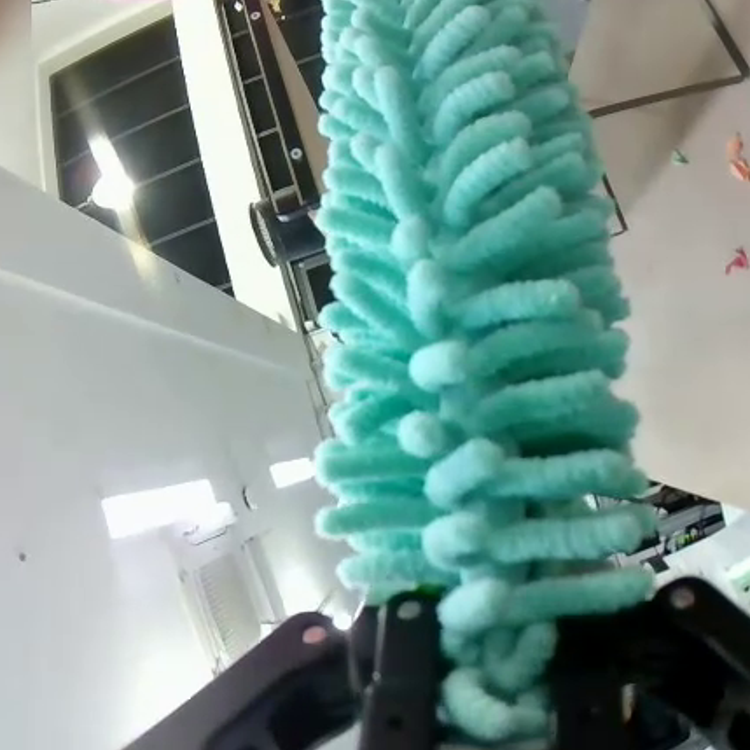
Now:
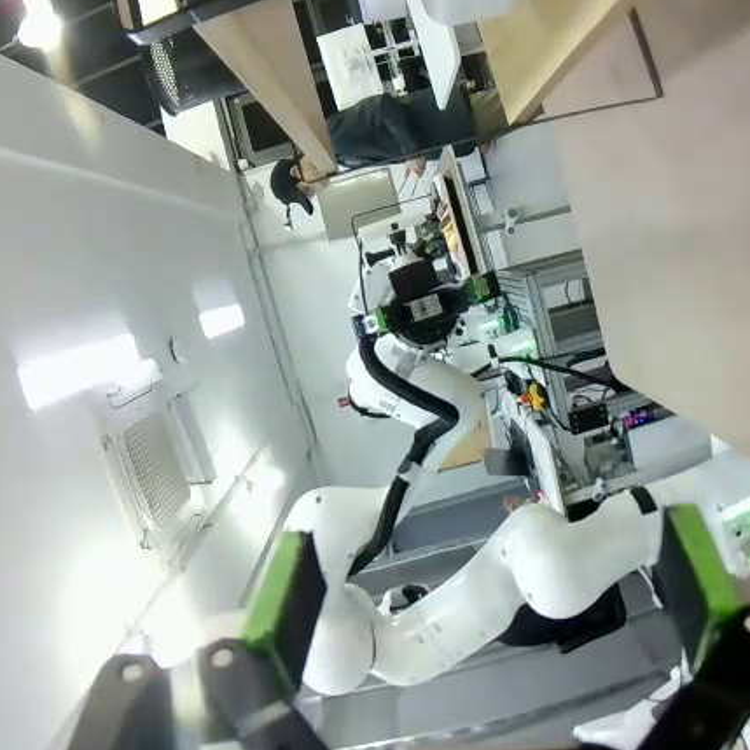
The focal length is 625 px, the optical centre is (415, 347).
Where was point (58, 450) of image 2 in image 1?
[137, 577]
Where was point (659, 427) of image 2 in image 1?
[709, 541]
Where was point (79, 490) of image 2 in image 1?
[156, 616]
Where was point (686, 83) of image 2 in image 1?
[638, 216]
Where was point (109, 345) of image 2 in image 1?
[187, 487]
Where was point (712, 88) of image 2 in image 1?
[653, 217]
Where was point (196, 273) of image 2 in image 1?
[267, 426]
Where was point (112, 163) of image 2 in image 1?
[188, 320]
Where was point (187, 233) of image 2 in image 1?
[258, 389]
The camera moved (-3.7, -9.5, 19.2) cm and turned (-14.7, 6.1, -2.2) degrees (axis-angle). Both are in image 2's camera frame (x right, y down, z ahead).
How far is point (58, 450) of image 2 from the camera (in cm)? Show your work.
Same point in image 1: (137, 577)
Lens distortion: too large to triangulate
Estimated depth ~ 226.3 cm
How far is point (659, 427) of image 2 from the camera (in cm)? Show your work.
Same point in image 1: (709, 541)
Lens distortion: too large to triangulate
Estimated depth ~ 220.8 cm
